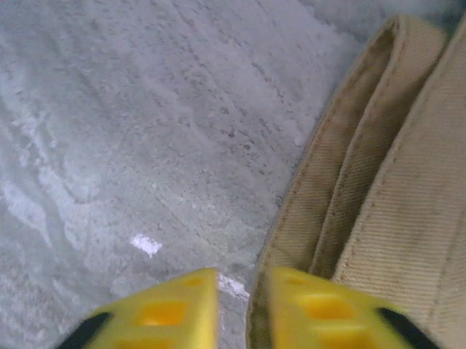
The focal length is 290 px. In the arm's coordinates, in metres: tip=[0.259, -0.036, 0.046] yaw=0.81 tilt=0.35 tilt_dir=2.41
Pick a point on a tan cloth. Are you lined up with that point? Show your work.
Tan cloth: pixel (371, 219)
Where the gripper would land: (241, 247)
Offset right in the image ≈ 0.053 m
Offset up in the image ≈ 0.014 m
Image right, in the arm's axes = (cos(yaw), sin(yaw)) = (cos(0.81), sin(0.81)) = (0.689, 0.724)
Image up, in the arm's axes = (-sin(yaw), cos(yaw)) = (-0.724, 0.689)
Move = offset right * image right + offset up * image up = 0.053 * (0.689, 0.724) + 0.014 * (-0.724, 0.689) = (0.026, 0.048) m
Goal = tip + move = (0.259, -0.036) + (0.026, 0.048) = (0.285, 0.012) m
Length of the move = sqrt(0.026^2 + 0.048^2) = 0.055 m
Lined up (within 0.02 m)? 0.055 >= 0.02, so no
